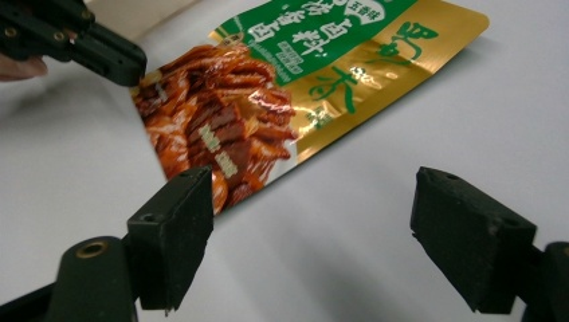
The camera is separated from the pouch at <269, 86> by 20.1cm.
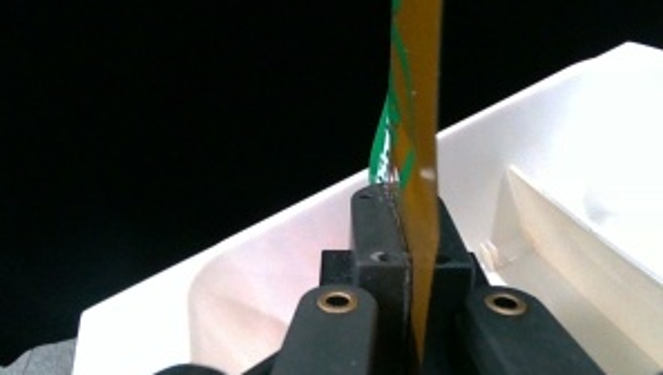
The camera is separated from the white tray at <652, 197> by 24.1cm.
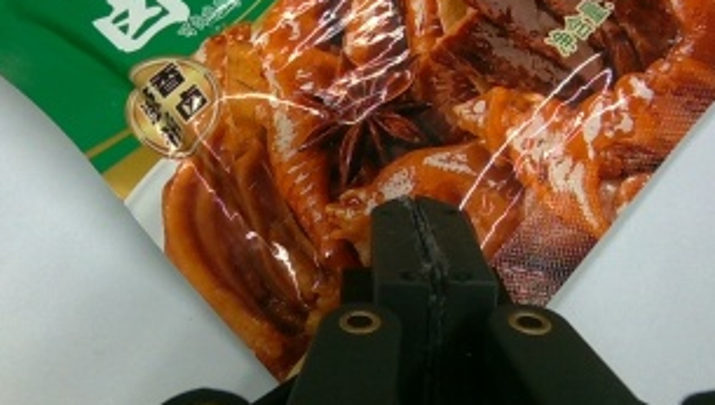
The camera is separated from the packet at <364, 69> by 12.1cm.
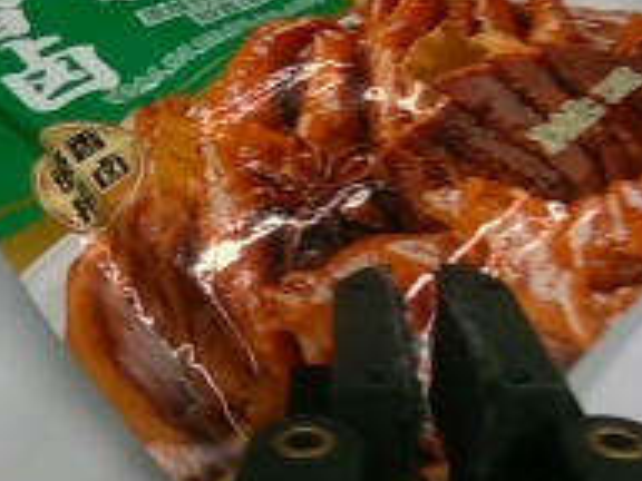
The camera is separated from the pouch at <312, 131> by 15.3cm.
